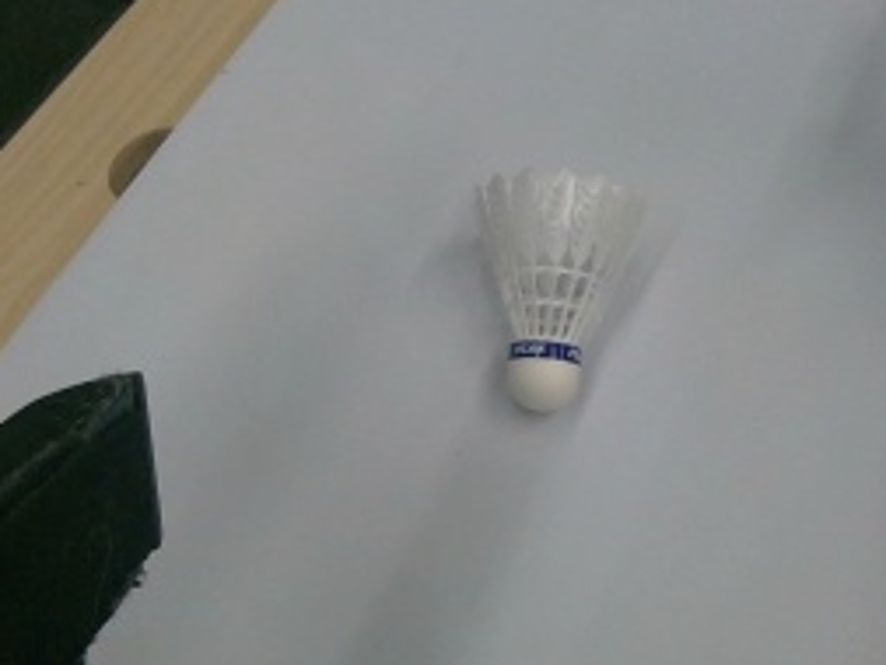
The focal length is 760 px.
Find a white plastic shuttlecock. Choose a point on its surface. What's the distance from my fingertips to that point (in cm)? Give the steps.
Where the fingertips would meet: pixel (523, 400), depth: about 11.4 cm
White plastic shuttlecock: pixel (565, 218), depth: about 26.5 cm
Ahead = object depth - fingertip depth = 26.5 - 11.4 = 15.1 cm
Right of the fingertips: about 2.7 cm
Down from the fingertips: about -5.3 cm
Straight-line distance = sqrt(ahead^2 + right^2 + down^2) = sqrt(15.1^2 + 2.7^2 + (-5.3)^2) = 16.2 cm
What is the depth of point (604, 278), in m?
0.278
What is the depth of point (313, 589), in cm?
26.3
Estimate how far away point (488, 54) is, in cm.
36.9
